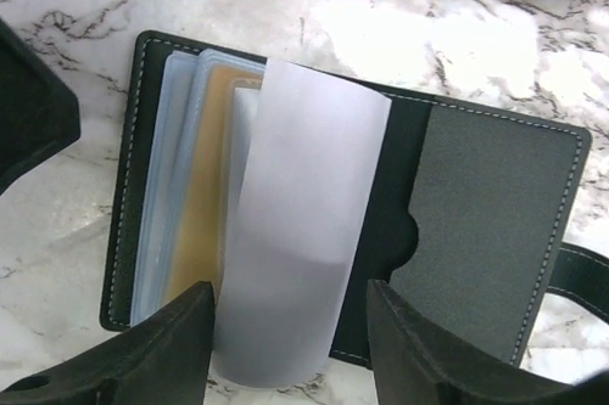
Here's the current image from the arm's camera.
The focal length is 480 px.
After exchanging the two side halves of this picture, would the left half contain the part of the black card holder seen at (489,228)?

yes

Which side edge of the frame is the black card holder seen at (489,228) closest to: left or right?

right

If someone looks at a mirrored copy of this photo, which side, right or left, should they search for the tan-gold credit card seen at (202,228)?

right

